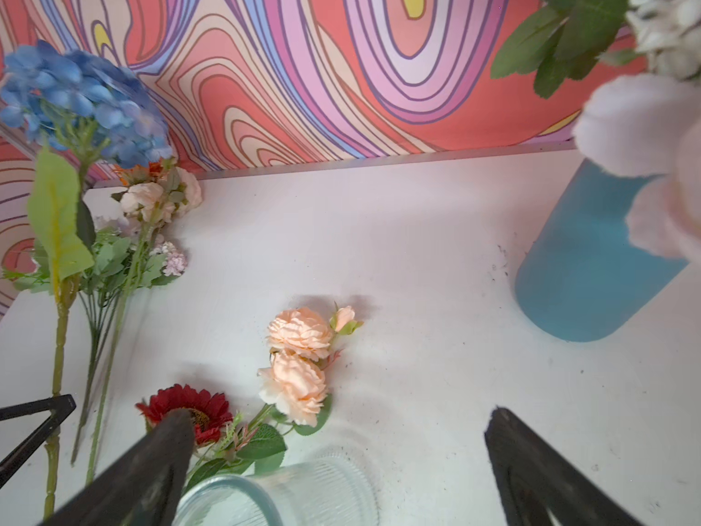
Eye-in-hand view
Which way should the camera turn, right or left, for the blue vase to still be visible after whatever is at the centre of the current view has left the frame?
right

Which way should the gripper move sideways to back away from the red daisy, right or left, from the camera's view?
right

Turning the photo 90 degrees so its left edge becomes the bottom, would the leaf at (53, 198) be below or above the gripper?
below

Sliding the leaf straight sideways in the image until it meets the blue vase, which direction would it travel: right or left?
right

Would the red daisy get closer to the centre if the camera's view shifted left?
yes

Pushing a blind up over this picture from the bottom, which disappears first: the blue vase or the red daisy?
the red daisy

